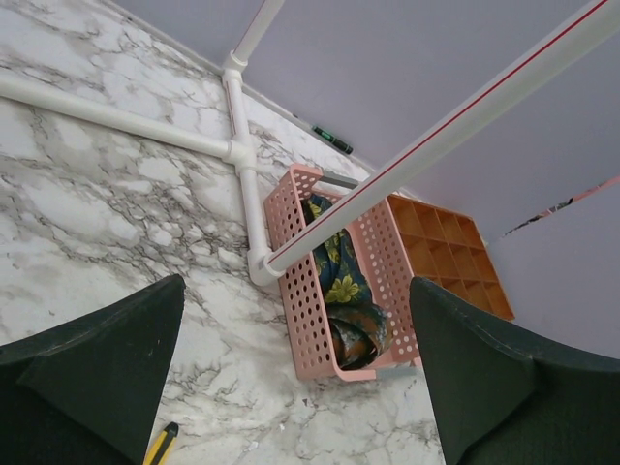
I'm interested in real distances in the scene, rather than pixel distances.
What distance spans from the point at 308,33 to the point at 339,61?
7.3 cm

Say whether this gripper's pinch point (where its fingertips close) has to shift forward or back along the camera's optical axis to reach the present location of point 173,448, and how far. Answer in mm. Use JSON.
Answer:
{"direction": "forward", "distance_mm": 209}

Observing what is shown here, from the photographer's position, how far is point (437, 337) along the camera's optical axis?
0.382 feet

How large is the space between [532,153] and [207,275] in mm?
733

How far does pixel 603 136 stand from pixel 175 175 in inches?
32.78

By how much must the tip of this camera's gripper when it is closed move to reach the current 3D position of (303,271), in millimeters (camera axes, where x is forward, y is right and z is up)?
(337, -5, -25)

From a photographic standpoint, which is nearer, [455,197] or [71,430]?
[71,430]

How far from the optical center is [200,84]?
0.614 m

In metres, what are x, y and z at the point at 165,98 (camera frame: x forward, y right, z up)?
(0.554, -0.217, 0.204)

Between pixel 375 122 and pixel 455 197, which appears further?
pixel 455 197

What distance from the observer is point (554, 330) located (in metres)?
0.843

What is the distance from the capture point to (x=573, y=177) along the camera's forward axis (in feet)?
2.852

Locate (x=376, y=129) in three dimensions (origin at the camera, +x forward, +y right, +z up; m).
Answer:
(0.776, 0.129, 0.221)

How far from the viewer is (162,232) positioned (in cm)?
45.4

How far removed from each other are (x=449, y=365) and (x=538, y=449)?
40mm

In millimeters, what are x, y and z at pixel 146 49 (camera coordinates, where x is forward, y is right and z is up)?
(576, -255, 287)

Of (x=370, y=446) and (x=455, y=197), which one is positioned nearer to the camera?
(x=370, y=446)

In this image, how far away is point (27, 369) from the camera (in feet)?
0.222

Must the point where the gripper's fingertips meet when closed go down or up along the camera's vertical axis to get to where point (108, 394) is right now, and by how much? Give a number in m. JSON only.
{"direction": "down", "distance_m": 0.020}

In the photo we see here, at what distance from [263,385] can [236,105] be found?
1.397 ft

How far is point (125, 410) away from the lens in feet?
0.337

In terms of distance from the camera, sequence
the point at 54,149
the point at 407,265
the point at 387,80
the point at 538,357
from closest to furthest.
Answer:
the point at 538,357 → the point at 54,149 → the point at 407,265 → the point at 387,80

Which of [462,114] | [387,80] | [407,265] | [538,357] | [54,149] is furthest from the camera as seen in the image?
[387,80]

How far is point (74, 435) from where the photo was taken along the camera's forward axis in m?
0.081

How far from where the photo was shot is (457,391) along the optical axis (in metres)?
0.101

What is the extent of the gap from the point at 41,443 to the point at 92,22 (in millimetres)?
631

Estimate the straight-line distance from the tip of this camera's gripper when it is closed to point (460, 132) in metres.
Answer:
0.213
